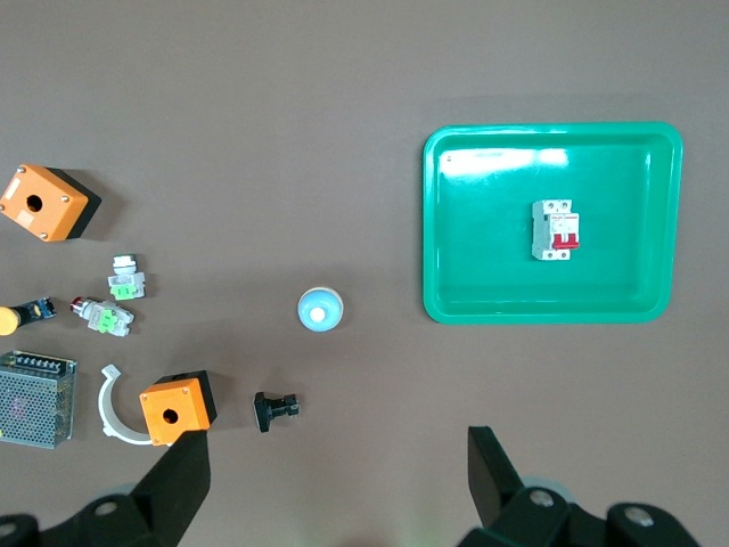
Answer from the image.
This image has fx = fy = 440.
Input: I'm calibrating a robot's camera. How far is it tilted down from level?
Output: About 81 degrees.
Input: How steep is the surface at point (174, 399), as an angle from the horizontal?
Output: About 2 degrees.
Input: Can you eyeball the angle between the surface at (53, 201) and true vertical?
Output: About 86 degrees.
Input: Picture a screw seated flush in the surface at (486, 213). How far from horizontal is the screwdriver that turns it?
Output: About 90 degrees.
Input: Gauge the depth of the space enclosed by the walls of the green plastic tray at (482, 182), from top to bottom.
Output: About 1.1 inches.
